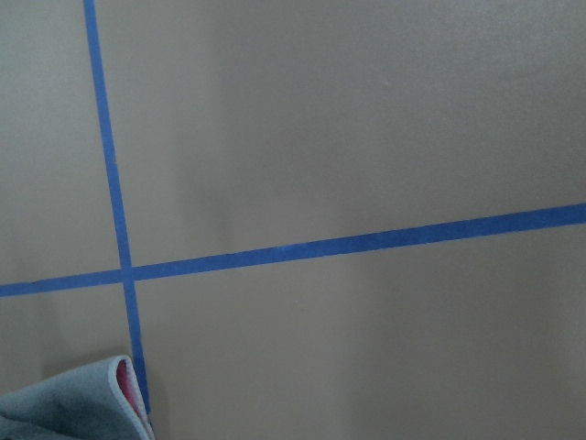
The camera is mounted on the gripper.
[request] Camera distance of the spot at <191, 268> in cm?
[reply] approximately 29.2 centimeters
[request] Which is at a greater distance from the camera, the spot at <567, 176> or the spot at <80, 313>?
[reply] the spot at <80, 313>
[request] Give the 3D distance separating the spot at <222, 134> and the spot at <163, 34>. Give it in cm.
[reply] approximately 8.7 centimeters
